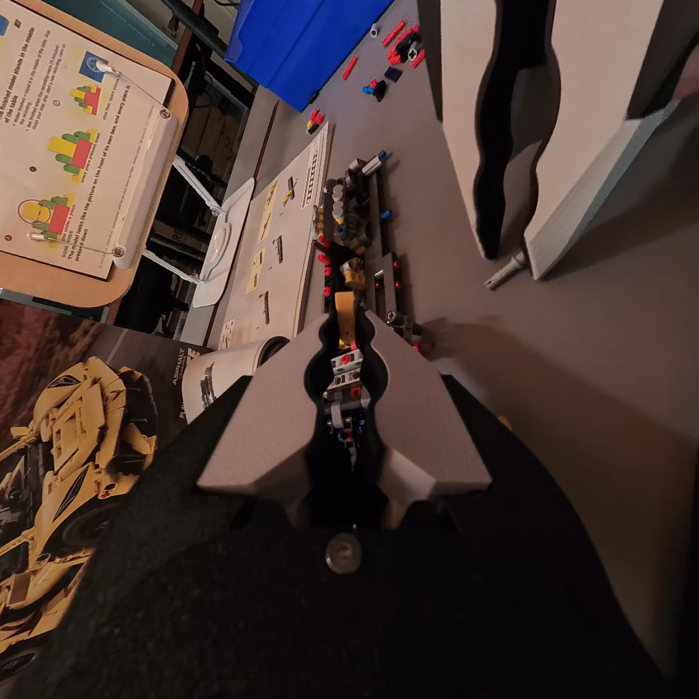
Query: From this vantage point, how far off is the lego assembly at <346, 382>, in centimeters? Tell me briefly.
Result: The lego assembly at <346, 382> sits 17.5 centimeters from the camera.
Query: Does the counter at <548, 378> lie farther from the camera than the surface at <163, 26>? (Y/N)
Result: N.
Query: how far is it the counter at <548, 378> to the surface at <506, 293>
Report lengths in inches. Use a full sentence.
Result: The vector from the counter at <548, 378> to the surface at <506, 293> has a length of 1.8 inches.
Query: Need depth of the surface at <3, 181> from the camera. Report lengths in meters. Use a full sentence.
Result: The camera is separated from the surface at <3, 181> by 0.337 meters.
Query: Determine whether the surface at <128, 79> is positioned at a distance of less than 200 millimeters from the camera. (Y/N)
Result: N.
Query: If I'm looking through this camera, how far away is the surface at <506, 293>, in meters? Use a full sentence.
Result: From the lens, the surface at <506, 293> is about 0.144 meters away.
